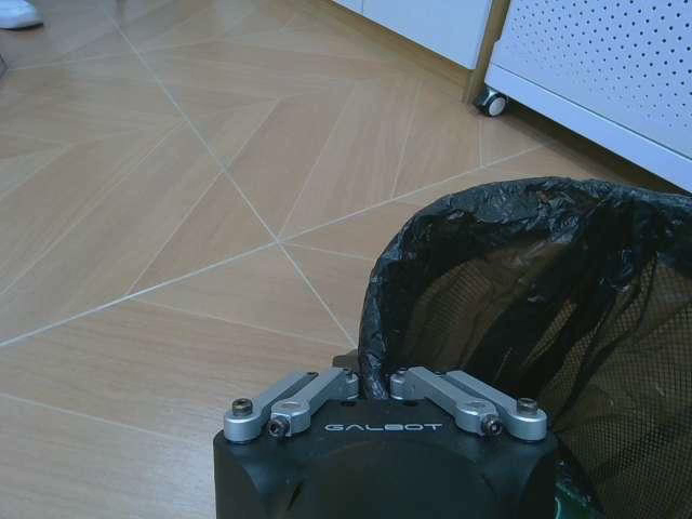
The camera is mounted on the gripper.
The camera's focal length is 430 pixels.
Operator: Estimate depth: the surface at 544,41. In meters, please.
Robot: It's 0.735 meters away.
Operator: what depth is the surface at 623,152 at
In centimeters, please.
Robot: About 69.1 centimeters.
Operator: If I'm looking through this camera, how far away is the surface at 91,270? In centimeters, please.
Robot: Looks like 53.0 centimeters.
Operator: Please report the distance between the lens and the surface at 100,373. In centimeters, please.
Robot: The depth is 42.9 centimeters.
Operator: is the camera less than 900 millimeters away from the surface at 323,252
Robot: Yes.
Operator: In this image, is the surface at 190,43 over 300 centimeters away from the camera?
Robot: No.
